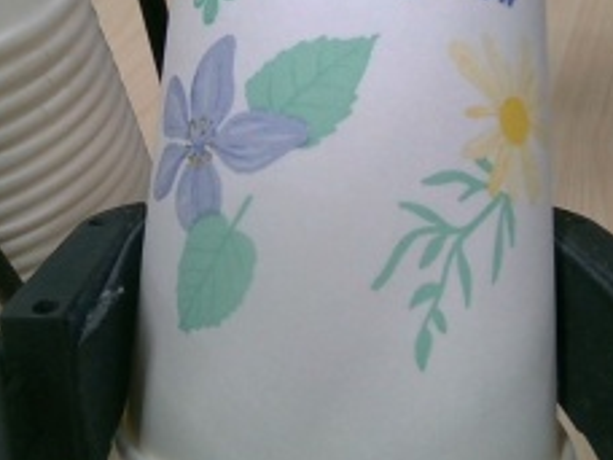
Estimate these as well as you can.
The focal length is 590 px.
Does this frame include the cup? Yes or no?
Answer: yes
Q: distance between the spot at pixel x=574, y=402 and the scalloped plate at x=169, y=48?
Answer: not in frame
